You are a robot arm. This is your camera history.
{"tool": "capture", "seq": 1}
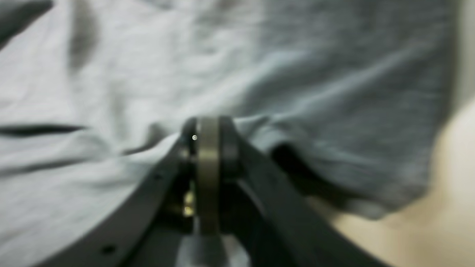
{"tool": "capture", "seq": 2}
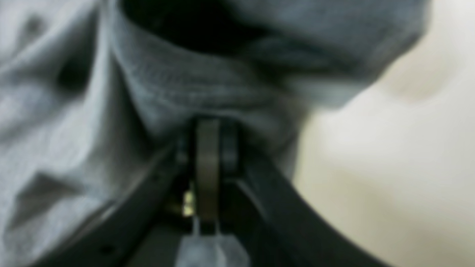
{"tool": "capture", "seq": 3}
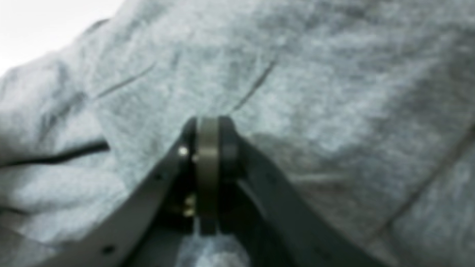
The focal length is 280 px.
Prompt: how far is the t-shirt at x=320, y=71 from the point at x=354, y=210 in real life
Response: approx 5.4 cm

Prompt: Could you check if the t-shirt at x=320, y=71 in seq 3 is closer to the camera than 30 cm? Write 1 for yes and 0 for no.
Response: 1

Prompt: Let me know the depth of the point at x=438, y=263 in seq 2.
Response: I'd say 12.4 cm.

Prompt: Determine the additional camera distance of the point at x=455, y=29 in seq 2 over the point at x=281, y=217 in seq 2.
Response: About 5.5 cm.

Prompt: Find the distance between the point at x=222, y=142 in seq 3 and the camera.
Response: It's 9.3 cm away.

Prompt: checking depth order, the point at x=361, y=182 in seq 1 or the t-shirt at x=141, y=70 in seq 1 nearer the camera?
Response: That's the point at x=361, y=182 in seq 1.

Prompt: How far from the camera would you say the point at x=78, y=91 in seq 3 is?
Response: The camera is 16.9 cm from the point at x=78, y=91 in seq 3.

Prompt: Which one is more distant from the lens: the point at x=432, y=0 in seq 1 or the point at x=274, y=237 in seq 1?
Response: That's the point at x=432, y=0 in seq 1.

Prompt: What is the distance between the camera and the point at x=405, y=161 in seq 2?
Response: That's 12.6 cm.

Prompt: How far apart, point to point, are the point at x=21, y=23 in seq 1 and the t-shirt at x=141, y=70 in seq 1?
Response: That's roughly 17.7 cm.

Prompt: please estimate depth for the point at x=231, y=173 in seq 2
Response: That's 8.9 cm.

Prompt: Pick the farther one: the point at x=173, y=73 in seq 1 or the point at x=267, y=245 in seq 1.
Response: The point at x=173, y=73 in seq 1 is farther.

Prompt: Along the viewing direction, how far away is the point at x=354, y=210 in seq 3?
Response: It's about 10.3 cm away.

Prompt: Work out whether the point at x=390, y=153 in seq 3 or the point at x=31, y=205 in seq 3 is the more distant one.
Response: The point at x=31, y=205 in seq 3 is deeper.

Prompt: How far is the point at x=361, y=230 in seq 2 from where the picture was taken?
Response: Maybe 12.9 cm.

